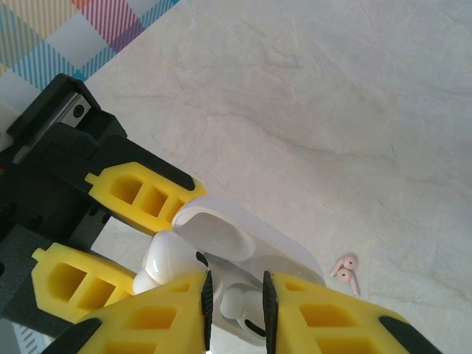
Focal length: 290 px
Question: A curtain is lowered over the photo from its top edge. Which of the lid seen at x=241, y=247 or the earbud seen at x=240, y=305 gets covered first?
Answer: the lid

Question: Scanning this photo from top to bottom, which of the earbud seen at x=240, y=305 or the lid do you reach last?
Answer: the earbud

